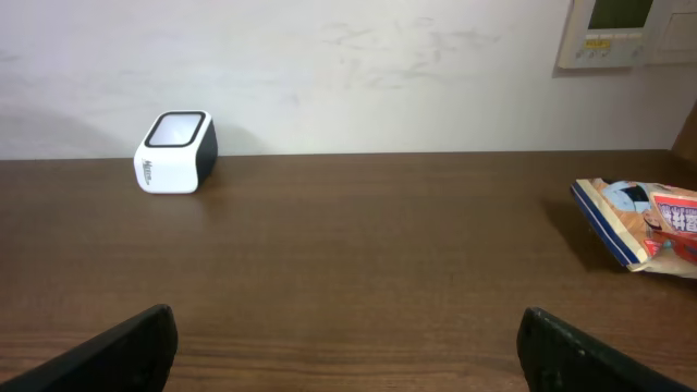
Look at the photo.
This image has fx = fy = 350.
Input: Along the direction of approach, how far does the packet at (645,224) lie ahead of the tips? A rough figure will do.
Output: Approx. 226 mm.
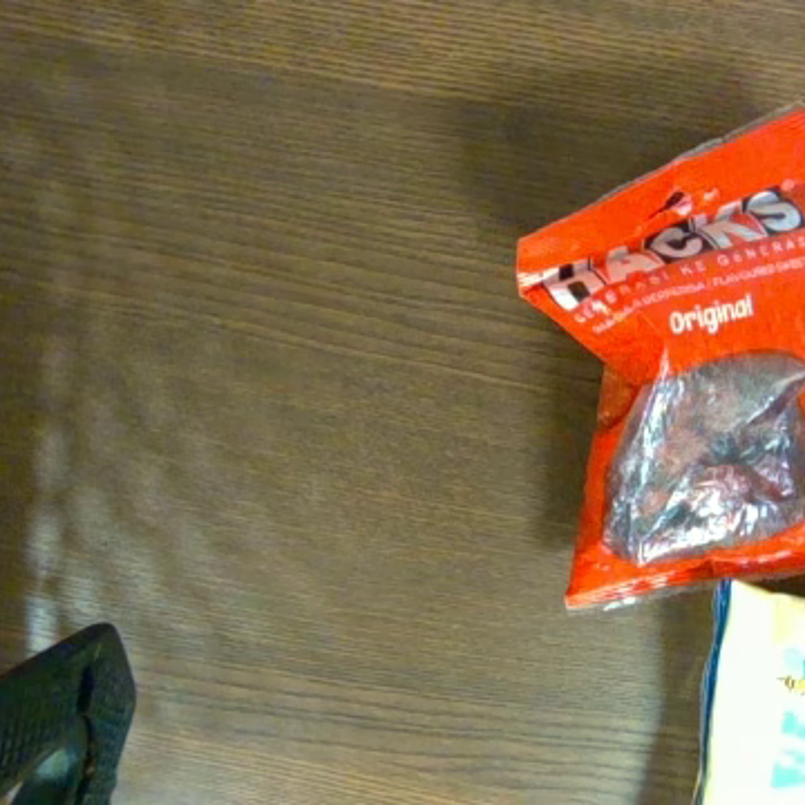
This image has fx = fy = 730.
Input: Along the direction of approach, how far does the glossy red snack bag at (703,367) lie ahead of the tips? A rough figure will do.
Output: Approx. 139 mm.
